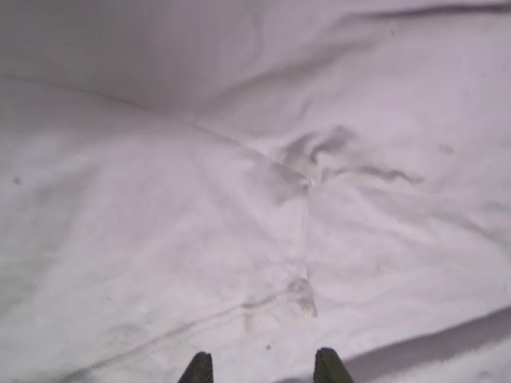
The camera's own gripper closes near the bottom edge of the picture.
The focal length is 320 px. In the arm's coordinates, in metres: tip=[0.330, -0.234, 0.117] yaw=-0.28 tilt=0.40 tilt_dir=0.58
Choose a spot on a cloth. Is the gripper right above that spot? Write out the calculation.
Cloth: pixel (162, 140)
Going straight down, the gripper lands at: (215, 254)
Offset right in the picture: about -0.027 m
Offset up in the picture: about 0.064 m
Picture right, in the arm's axes = (cos(yaw), sin(yaw)) = (cos(-0.28), sin(-0.28)) = (0.961, -0.276)
Picture up, in the arm's axes = (-sin(yaw), cos(yaw)) = (0.276, 0.961)
Move = offset right * picture right + offset up * picture up = -0.027 * (0.961, -0.276) + 0.064 * (0.276, 0.961) = (-0.008, 0.069) m
New position = tip + move = (0.330, -0.234) + (-0.008, 0.069) = (0.322, -0.165) m
Distance to move = sqrt((-0.008)^2 + 0.069^2) = 0.069 m
Lined up (within 0.02 m)? 0.069 >= 0.02, so no
